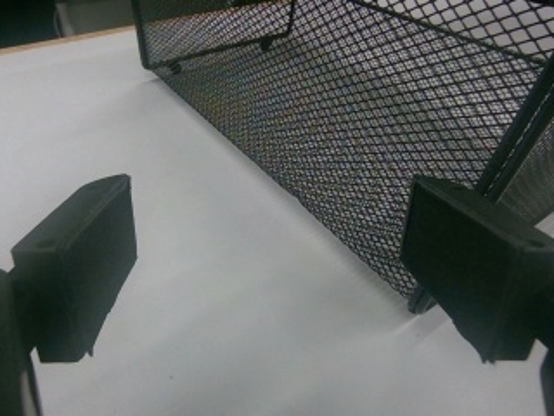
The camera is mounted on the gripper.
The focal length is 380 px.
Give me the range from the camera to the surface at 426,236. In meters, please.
~0.098 m

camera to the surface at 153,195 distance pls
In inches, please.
~9.1 in

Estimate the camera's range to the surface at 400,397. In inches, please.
~6.1 in

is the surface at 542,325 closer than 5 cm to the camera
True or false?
False

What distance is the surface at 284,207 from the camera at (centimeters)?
~23.1 cm

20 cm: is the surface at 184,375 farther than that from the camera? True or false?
False

